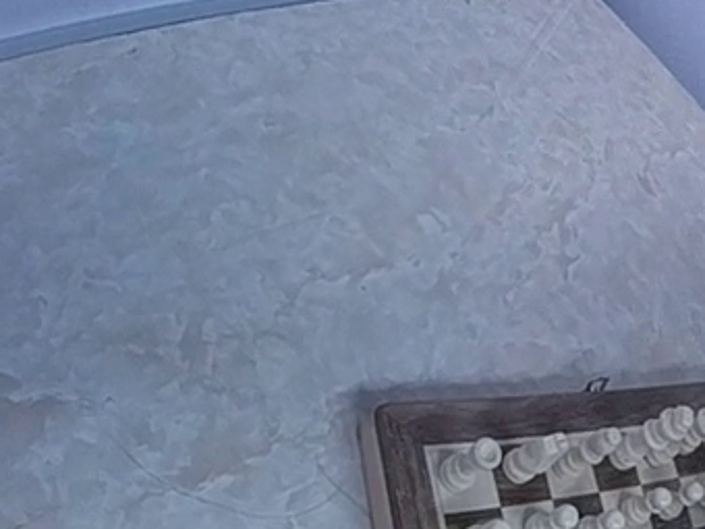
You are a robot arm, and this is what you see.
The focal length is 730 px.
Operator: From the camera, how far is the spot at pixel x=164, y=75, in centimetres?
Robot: It's roughly 43.2 centimetres from the lens.
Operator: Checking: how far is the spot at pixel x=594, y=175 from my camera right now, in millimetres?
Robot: Roughly 528 millimetres.
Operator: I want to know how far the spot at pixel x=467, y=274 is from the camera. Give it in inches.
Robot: About 16.8 inches.
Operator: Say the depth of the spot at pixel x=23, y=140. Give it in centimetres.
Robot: Estimated at 37.1 centimetres.
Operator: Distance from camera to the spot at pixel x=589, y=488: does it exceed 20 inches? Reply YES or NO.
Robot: NO.
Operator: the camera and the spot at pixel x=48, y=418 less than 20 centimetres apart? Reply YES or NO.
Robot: NO.
